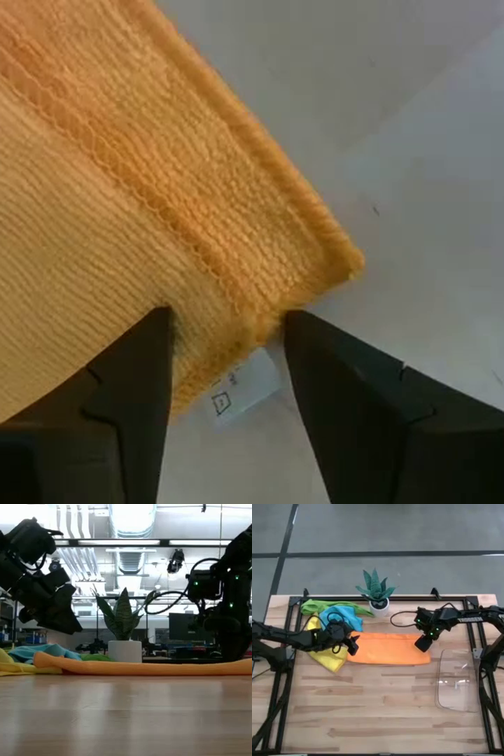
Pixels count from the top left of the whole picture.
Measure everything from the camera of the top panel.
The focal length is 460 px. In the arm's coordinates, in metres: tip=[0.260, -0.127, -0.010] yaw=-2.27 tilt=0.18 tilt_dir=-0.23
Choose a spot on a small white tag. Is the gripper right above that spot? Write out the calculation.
Small white tag: pixel (234, 390)
Where the gripper would land: (242, 327)
Offset right in the picture ≈ -0.001 m
Offset up in the picture ≈ -0.018 m
Picture right, in the arm's axes = (cos(yaw), sin(yaw)) = (cos(-2.27), sin(-2.27)) = (-0.644, -0.765)
Picture up, in the arm's axes = (-sin(yaw), cos(yaw)) = (0.765, -0.644)
Move = offset right × picture right + offset up × picture up = -0.001 × (-0.644, -0.765) + (-0.018) × (0.765, -0.644) = (-0.013, 0.012) m
Target = tip + move = (0.260, -0.127) + (-0.013, 0.012) = (0.247, -0.115) m
Length of the move = √((-0.013)² + 0.012²) = 0.018 m
Lined up (within 0.02 m)? 0.018 < 0.02, so yes
